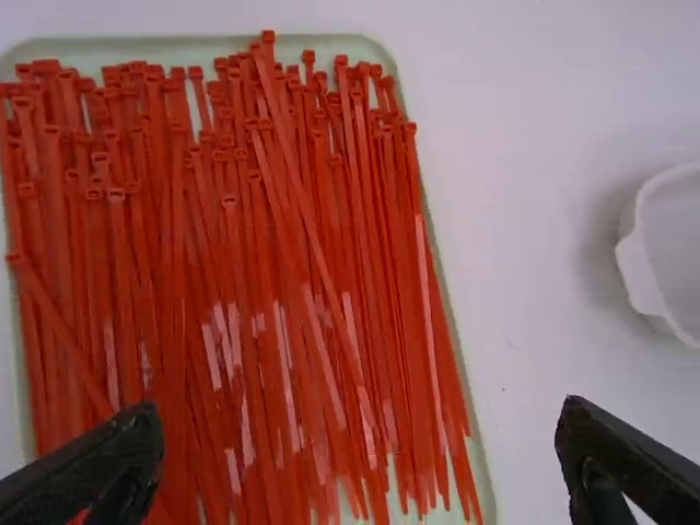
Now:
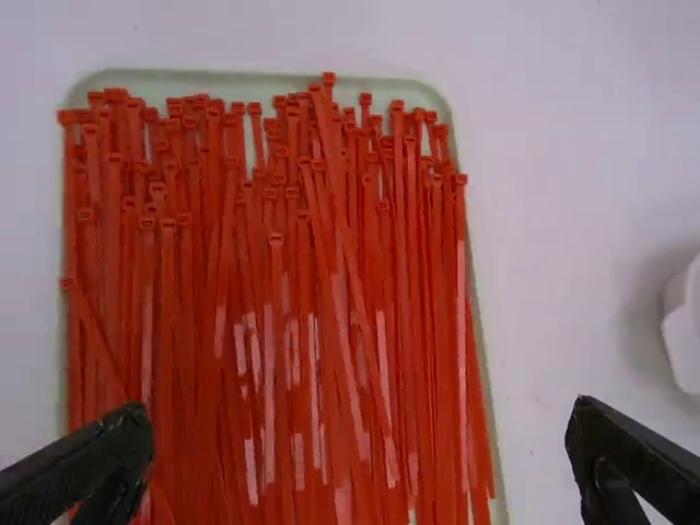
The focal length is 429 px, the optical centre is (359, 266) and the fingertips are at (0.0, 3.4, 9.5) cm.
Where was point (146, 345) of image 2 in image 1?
[105, 320]
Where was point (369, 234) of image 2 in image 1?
[323, 189]
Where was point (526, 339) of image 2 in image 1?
[488, 281]
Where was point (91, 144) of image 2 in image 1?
[24, 118]
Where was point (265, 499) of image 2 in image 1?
[246, 483]
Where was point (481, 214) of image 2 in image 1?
[432, 157]
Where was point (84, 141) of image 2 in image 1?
[17, 115]
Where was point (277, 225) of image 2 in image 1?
[230, 186]
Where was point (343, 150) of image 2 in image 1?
[290, 108]
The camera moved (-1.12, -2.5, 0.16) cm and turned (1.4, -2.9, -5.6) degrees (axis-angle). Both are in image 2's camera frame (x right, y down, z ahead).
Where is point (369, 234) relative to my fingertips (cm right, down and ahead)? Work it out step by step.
Match in image 1: (323, 189)
Lens distortion: small
Corrected for the turn = (323, 189) rotated by (-1.4, 2.9, 5.6) degrees = (352, 198)
Shift in y = 198 - 234 = -36 px
Pixels from centre = 198 - 266 = -68 px
Depth = (focal length · move down - pixels from centre · move ahead) / shift = (429 · (-2.5) - (-68) · 0.16) / (-36) = (-1072.5 - (-10.88)) / (-36) = -1061.62 / (-36) = 29.5 cm
Right of the camera = (x - centre x) · depth / focal length = (369 - 359) · 29.5 / 429 = 0.7 cm
Down from the camera = (y - centre y) · depth / focal length = (234 - 266) · 29.5 / 429 = -2.2 cm
Offset = (right, down, depth) - fingertips = (0.7, -2.2, 29.5) - (0.0, 3.4, 9.5) = (0.7, -5.6, 20.0) cm
Between the fingers? no
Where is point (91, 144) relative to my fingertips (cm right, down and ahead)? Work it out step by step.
Match in image 1: (24, 118)
Lens distortion: small
Corrected for the turn = (24, 118) rotated by (-1.4, 2.9, 5.6) degrees = (75, 105)
Shift in y = 105 - 144 = -39 px
Pixels from centre = 105 - 266 = -161 px
Depth = (focal length · move down - pixels from centre · move ahead) / shift = (429 · (-2.5) - (-161) · 0.16) / (-39) = (-1072.5 - (-25.76)) / (-39) = -1046.74 / (-39) = 26.8 cm
Right of the camera ≈ -17.0 cm
Down from the camera ≈ -7.7 cm
Offset = (right, down, depth) - fingertips = (-17.0, -7.7, 26.8) - (0.0, 3.4, 9.5) = (-17.0, -11.1, 17.3) cm
Between the fingers? no
